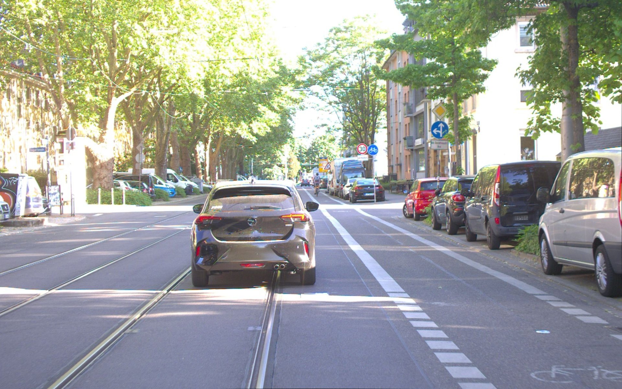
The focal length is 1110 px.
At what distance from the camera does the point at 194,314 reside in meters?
12.4

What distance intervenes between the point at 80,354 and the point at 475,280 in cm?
811

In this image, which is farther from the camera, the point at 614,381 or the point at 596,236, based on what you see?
the point at 596,236

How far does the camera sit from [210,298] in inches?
543

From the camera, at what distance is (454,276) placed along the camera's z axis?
16901mm

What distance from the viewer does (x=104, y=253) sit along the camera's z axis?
22311 millimetres

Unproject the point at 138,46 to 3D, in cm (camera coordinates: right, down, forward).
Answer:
(-1010, -849, 6590)

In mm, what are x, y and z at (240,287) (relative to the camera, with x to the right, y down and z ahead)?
(-934, 1307, 15071)

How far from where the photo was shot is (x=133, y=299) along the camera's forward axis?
13627 mm

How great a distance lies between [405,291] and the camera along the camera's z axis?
1458 centimetres

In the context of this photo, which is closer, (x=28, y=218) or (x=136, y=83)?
(x=28, y=218)

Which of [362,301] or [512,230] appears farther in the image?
[512,230]

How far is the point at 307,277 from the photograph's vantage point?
14.8 meters

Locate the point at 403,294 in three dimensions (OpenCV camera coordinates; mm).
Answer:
(1211, 1323, 14234)

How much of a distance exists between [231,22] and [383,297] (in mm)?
47577

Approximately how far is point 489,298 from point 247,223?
10.6ft

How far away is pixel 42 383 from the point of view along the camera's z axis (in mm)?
8218

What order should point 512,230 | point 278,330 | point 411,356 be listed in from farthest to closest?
point 512,230 > point 278,330 > point 411,356

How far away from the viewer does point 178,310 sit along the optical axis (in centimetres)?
1253

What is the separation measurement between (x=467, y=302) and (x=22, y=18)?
5435 centimetres

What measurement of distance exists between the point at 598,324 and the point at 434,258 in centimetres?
875

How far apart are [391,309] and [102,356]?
417 cm

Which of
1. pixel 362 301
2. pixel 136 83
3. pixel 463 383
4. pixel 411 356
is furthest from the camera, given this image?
pixel 136 83
